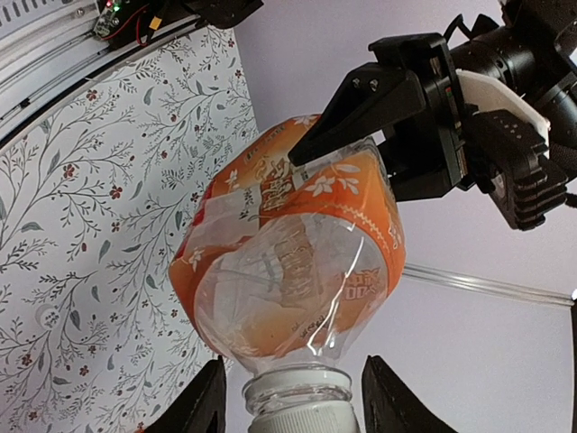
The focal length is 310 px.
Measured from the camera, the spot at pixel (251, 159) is 194 mm away.
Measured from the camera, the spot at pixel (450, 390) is 604 mm away.
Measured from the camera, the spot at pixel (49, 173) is 261 mm away.
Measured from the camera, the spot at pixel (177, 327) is 510 mm away.
